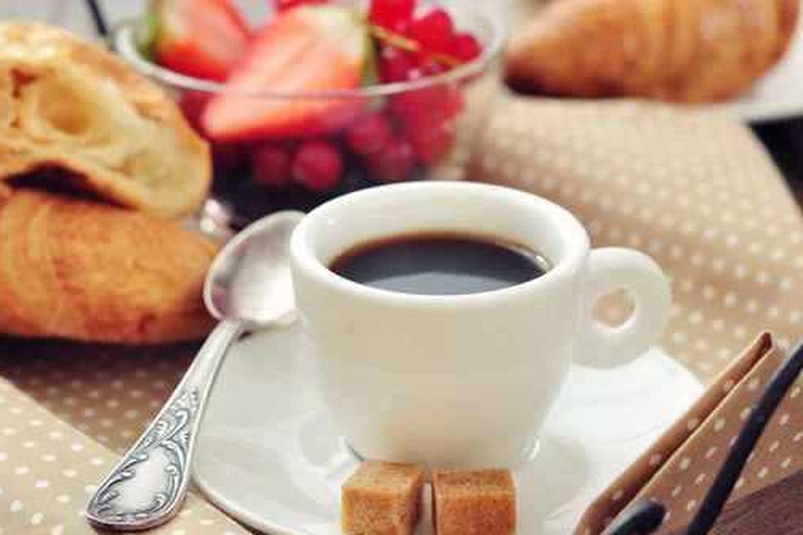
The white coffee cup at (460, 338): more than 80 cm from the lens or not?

nope

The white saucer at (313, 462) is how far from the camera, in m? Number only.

0.424

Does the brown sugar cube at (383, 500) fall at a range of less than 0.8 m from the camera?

yep

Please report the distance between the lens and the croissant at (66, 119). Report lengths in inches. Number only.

19.2

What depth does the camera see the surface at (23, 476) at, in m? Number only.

0.395

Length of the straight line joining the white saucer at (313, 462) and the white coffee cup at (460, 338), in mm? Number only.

57

